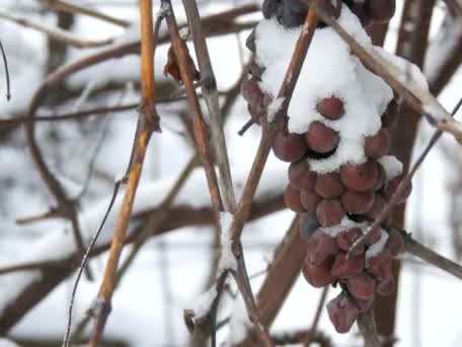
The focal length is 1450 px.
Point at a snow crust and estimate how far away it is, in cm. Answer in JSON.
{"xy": [326, 85], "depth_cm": 59.4}
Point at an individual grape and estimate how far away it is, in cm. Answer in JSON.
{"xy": [342, 313], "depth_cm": 60.8}
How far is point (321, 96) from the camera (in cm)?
59.4
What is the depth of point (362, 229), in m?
0.603
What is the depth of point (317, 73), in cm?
60.2
